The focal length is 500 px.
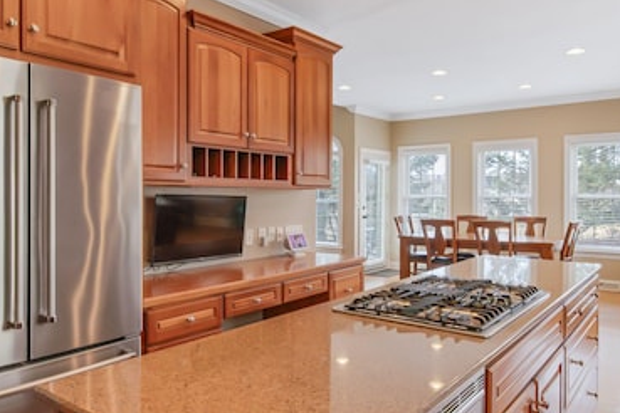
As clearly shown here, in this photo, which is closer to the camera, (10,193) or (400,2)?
(10,193)

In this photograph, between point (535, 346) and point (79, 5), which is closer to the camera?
point (535, 346)

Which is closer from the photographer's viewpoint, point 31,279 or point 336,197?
point 31,279

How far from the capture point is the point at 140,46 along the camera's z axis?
2327 mm

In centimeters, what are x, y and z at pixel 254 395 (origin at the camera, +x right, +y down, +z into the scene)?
(-12, 41, 108)

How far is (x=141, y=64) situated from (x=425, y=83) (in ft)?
14.4

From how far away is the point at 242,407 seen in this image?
3.35 ft

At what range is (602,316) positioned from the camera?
5.15 m

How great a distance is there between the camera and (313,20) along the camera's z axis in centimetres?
405

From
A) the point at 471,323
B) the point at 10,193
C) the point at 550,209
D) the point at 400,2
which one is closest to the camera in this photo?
the point at 471,323

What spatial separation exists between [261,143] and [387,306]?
72.5 inches

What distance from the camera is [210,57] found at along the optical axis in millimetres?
3015

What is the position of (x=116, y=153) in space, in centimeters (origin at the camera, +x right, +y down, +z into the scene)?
(-81, -22, 216)

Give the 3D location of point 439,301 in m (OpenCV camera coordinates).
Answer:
(0.49, 0.36, 1.84)

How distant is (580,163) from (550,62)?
2.24 m

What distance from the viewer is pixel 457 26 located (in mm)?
4113

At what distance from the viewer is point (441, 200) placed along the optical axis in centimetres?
808

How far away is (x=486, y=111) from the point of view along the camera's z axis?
7558 mm

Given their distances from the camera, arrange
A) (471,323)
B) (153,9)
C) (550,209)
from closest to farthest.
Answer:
(471,323), (153,9), (550,209)

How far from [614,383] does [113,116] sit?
11.7ft

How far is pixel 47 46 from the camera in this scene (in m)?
2.00

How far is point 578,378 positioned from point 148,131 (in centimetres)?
244

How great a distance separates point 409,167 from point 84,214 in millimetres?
7005
